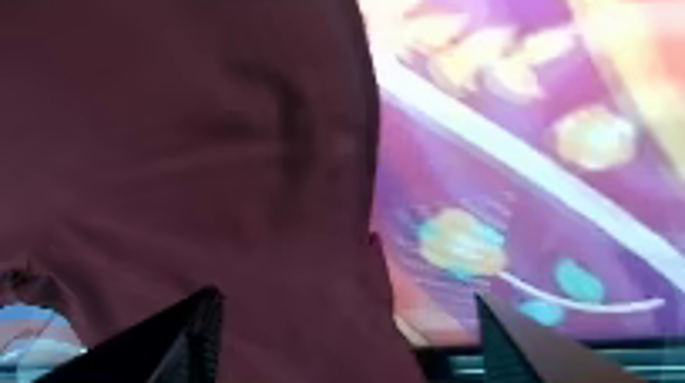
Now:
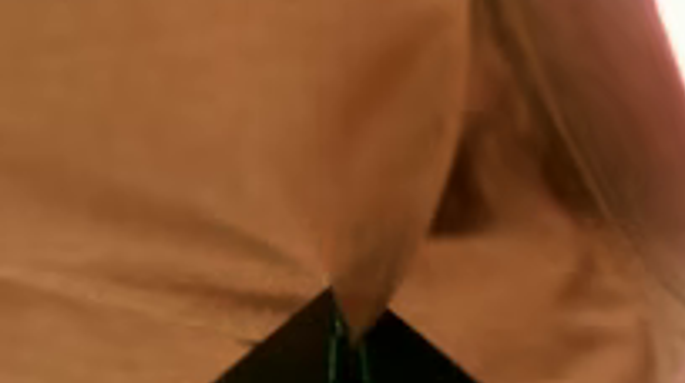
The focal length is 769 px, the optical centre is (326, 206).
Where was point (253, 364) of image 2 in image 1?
on the gripper
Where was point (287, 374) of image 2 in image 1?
on the gripper
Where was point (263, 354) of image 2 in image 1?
on the gripper
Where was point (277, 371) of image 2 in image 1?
on the gripper
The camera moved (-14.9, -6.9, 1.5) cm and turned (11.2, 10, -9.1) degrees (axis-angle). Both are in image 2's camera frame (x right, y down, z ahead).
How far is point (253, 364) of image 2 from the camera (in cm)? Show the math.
Match in image 1: it moves with the camera, so can't triangulate
Depth by eye ≈ 11.9 cm
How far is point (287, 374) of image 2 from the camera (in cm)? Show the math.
Match in image 1: it moves with the camera, so can't triangulate
Depth by eye ≈ 11.7 cm
